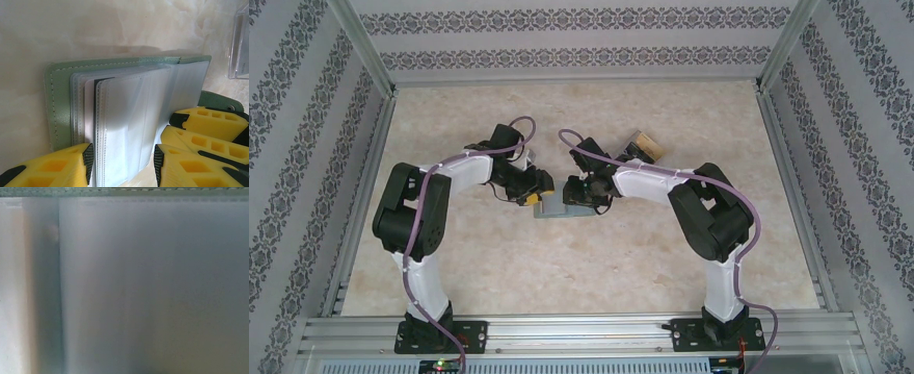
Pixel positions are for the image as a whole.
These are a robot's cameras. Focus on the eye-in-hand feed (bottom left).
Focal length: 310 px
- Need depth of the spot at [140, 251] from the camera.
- 3.2 in.
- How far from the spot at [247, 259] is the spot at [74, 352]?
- 2.2 in.
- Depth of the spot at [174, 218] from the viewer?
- 3.0 in.
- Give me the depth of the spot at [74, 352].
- 3.7 in.
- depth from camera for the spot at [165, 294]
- 3.2 in.
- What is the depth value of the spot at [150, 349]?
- 3.4 in.
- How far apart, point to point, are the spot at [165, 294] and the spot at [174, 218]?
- 0.8 in.
